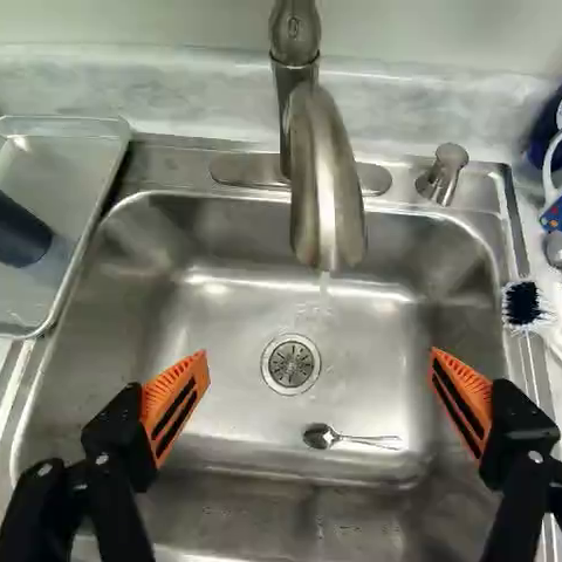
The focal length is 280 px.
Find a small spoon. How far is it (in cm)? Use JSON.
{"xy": [353, 439], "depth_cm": 48.1}
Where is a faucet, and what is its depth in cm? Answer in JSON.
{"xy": [322, 186], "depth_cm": 16.6}
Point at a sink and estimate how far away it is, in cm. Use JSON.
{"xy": [211, 409], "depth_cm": 49.6}
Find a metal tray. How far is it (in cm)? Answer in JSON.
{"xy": [90, 164], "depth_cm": 40.4}
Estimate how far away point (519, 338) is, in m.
0.344
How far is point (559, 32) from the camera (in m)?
0.306
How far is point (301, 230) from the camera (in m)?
0.175
